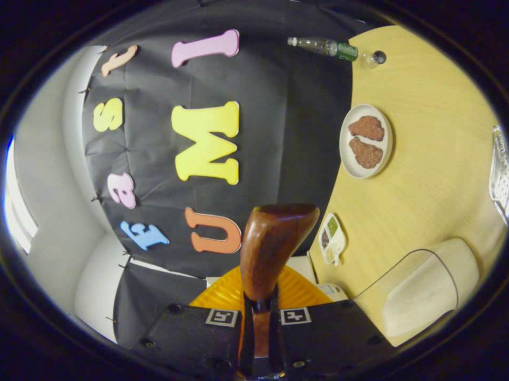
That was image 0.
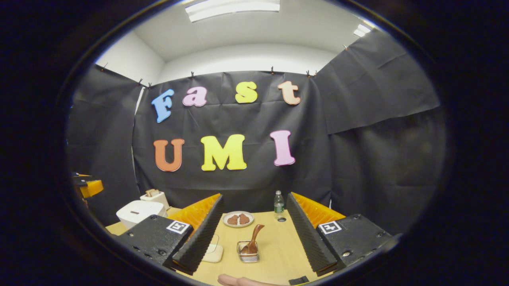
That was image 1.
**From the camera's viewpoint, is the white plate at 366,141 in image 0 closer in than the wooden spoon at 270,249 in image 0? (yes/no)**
no

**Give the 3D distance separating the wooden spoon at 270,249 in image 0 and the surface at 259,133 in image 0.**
60.2 cm

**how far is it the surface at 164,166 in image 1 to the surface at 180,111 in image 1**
59.1 cm

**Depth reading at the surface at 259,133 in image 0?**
61.0 cm

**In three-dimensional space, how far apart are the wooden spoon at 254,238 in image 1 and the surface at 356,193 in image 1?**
80.7 cm

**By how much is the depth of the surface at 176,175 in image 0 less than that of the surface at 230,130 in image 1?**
29.9 cm

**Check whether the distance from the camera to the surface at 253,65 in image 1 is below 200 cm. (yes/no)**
yes

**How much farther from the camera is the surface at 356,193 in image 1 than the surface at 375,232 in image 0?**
35.3 cm

